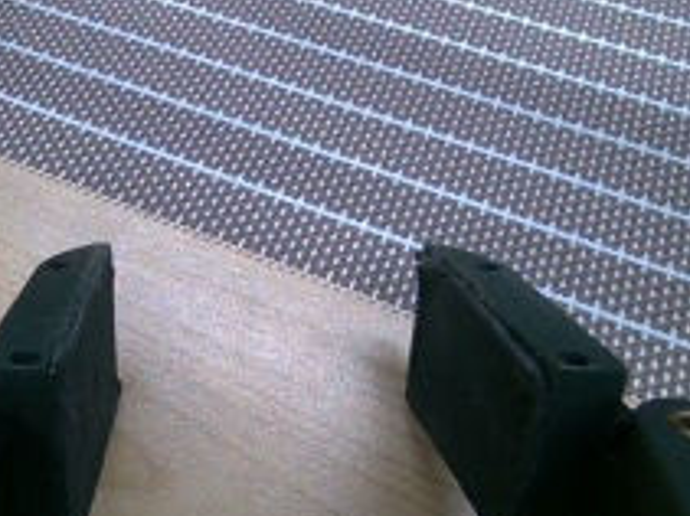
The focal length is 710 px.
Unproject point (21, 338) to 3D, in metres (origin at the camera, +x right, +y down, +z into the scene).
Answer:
(-0.033, 0.008, 0.067)

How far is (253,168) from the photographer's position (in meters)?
0.130

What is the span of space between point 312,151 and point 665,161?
65 mm

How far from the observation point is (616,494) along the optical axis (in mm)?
74

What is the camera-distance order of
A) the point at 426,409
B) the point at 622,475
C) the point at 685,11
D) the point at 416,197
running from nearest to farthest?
1. the point at 622,475
2. the point at 426,409
3. the point at 416,197
4. the point at 685,11

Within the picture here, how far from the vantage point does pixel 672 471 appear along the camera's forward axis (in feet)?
0.217

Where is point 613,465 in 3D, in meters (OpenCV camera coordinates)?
(0.025, 0.020, 0.074)

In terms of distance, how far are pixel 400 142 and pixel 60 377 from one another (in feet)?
0.291

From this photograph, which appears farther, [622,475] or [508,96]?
[508,96]

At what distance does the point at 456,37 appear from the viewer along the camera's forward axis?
155 millimetres

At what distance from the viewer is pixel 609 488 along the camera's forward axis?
7.4 centimetres

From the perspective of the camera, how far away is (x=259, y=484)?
0.332 ft

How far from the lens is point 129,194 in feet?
0.405

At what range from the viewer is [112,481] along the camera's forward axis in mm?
98

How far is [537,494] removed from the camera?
0.076m

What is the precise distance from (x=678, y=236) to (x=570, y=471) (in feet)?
0.240

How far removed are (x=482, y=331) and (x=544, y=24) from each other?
100mm

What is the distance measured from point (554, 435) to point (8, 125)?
10.9cm

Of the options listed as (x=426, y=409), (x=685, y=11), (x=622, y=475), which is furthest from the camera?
(x=685, y=11)

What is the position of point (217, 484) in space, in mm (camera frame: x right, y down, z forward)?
(-18, 33, 100)

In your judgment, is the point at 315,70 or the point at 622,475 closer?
the point at 622,475

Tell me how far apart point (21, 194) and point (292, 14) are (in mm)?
70

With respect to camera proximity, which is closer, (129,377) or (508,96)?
(129,377)
